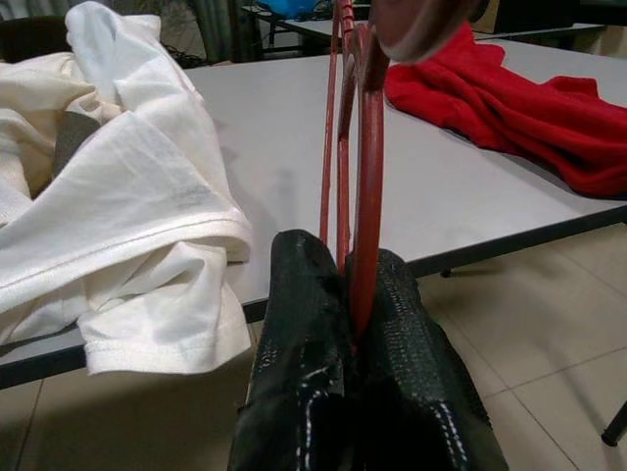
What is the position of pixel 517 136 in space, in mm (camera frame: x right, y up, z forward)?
(190, 87, 368)

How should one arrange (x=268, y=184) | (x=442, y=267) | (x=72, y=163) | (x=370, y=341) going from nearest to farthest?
(x=370, y=341) < (x=72, y=163) < (x=442, y=267) < (x=268, y=184)

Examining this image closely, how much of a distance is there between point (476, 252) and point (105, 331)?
0.740ft

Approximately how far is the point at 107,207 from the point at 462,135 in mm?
357

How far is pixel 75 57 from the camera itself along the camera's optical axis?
302 mm

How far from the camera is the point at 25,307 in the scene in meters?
0.190

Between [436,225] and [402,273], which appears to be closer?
[402,273]

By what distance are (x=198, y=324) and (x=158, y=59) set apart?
19.7cm

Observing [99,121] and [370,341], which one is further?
[99,121]

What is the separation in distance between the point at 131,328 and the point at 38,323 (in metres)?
0.047

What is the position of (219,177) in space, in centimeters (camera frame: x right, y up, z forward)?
(-5.8, 3.4, 25.1)

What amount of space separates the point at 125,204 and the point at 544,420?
1.012 meters

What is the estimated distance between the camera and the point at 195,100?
260 millimetres

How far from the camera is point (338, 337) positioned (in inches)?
2.35

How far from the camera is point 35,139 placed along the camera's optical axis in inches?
8.87

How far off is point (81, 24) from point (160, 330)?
0.828 ft

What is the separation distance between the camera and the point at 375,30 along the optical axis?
62 mm

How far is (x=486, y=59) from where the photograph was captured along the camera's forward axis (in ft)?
2.229

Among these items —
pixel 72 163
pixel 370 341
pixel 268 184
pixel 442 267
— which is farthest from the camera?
pixel 268 184

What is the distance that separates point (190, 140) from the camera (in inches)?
9.48

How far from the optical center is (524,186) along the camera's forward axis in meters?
0.329

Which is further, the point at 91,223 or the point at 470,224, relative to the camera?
the point at 470,224

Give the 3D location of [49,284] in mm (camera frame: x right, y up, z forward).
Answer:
(-123, -25, 188)
